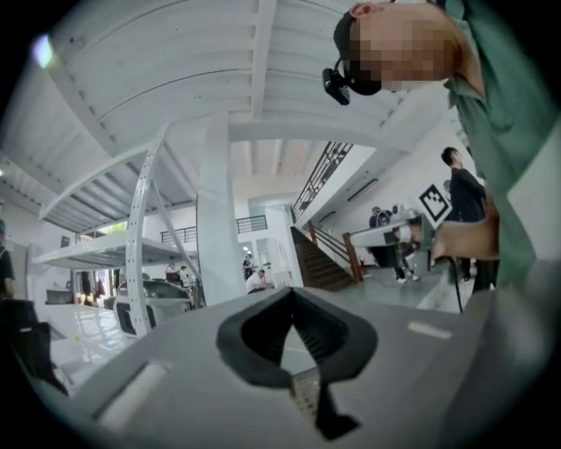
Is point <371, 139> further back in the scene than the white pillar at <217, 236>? yes
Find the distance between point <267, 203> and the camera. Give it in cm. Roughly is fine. 657 cm, roughly.
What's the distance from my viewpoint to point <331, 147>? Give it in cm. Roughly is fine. Its depth is about 320 cm.
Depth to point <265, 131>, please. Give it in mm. 1269 mm, roughly.
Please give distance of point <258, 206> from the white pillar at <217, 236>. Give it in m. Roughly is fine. They're about 5.86 m apart.
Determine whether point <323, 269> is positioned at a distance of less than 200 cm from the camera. no
